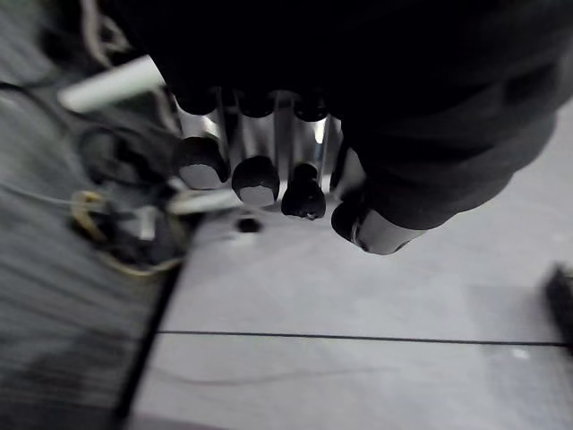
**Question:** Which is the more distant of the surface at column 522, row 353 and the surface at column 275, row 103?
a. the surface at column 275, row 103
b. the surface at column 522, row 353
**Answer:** b

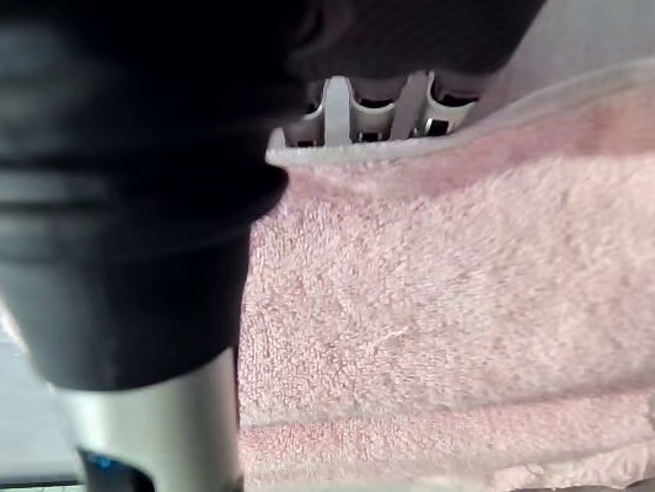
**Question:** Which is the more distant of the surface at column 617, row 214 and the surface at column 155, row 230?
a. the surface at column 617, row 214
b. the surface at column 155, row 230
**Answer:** a

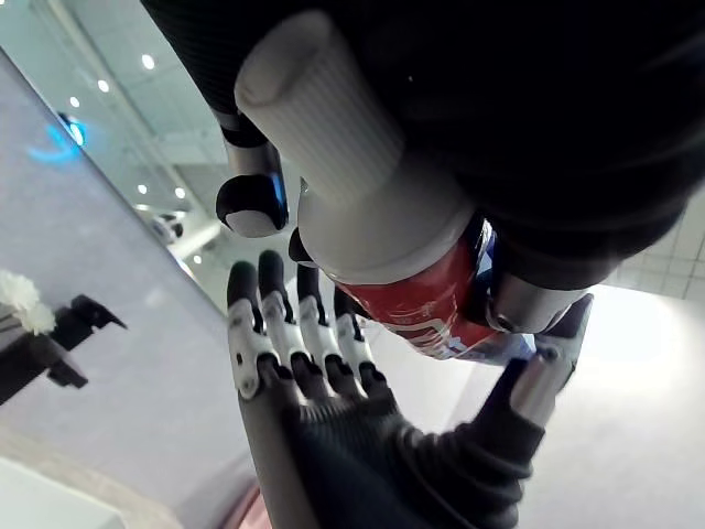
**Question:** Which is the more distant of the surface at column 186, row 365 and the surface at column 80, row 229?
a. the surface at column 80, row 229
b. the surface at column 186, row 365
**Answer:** b

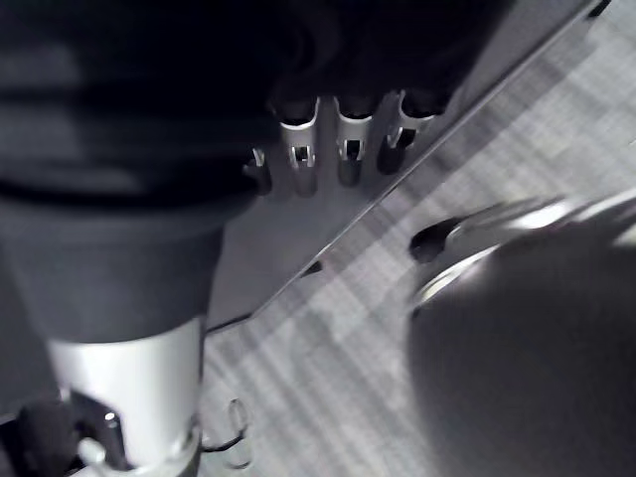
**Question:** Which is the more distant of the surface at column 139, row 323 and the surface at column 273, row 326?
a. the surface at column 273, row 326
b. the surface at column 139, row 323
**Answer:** a

